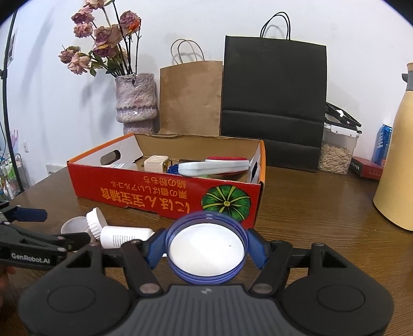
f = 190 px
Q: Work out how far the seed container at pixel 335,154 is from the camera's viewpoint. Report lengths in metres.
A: 0.40 m
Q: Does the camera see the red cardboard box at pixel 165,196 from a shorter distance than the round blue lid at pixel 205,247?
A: no
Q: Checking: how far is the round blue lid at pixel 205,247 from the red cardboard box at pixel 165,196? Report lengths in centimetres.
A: 12 cm
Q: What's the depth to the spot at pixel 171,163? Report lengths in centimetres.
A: 40 cm
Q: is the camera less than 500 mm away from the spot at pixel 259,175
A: yes
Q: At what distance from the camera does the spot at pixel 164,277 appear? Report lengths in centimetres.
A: 17 cm
